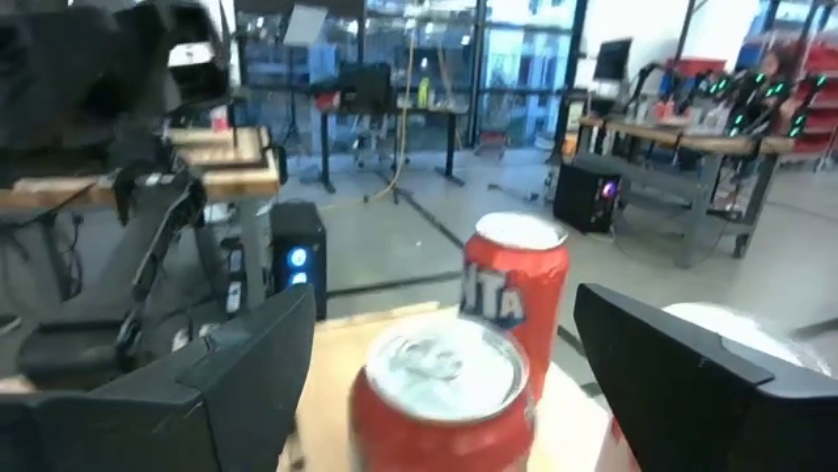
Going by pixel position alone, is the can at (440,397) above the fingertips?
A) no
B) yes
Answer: A
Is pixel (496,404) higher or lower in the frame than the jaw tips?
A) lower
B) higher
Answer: A
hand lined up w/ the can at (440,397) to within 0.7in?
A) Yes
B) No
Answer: B
